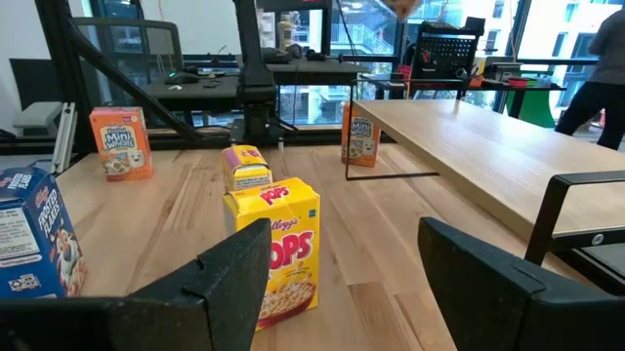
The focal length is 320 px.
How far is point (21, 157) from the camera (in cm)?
65.5
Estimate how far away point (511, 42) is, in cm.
353.4
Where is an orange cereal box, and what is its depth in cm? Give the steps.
Location: (118, 122)
Edge pixels: (115, 107), (128, 179)
Span in the image = √((128 − 115)² + (179 − 107)²) = 73 px
Actual span ≈ 12.7 cm
Distance = focal length × actual span / span in the image = 320 × 12.7 / 73 = 55.7 cm
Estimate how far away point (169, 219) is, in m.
0.450
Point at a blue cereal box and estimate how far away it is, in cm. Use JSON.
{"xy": [42, 261], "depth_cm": 26.2}
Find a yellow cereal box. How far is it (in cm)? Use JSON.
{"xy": [283, 201], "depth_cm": 25.3}
